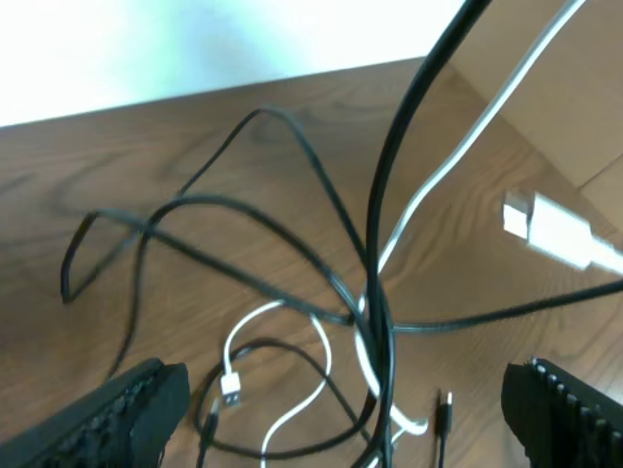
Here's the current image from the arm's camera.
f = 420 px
Work out how far pixel (303, 436) is from the camera's viewpoint. Report lengths in centimeters. Digits only. -> 36.0
Pixel (304, 285) — depth (centimeters)? Digits only. -> 44.6
Can you estimate how far pixel (303, 436) is from pixel (4, 199) (centimeters)? Digits only. -> 33.0
Find the depth of pixel (517, 30). Report lengths in centimeters. Digits only. -> 77.1
